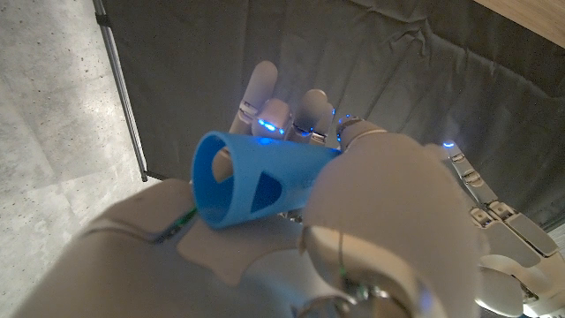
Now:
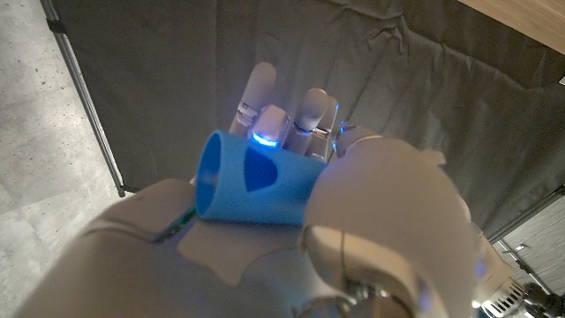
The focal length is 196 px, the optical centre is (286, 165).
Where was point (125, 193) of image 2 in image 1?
[148, 178]
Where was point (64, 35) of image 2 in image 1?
[108, 28]
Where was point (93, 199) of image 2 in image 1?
[118, 181]
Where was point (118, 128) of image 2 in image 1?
[147, 116]
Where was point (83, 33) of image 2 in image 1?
[125, 26]
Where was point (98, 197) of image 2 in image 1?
[123, 180]
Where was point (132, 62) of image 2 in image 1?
[166, 54]
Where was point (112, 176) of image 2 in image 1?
[137, 161]
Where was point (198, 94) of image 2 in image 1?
[223, 87]
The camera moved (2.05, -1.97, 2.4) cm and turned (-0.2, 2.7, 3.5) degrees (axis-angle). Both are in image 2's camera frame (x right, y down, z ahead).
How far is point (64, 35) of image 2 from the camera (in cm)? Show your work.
Match in image 1: (108, 28)
Lens distortion: small, but non-square pixels can throw off triangulation
Depth by eye ≈ 49.3 cm
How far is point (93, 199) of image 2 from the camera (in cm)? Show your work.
Match in image 1: (118, 181)
Lens distortion: small
Corrected for the turn = (118, 181) rotated by (0.2, -2.7, -3.5) degrees = (103, 192)
Parallax in x = 103 - 93 = 10 px
Pixels from centre = 103 - 286 = -183 px
Depth = (focal length * move right - pixels from centre * move ahead) / parallax = (196 * 2.05 - (-183) * 2.4) / 10 = (401.8 - (-439.2)) / 10 = 841 / 10 = 84.1 cm
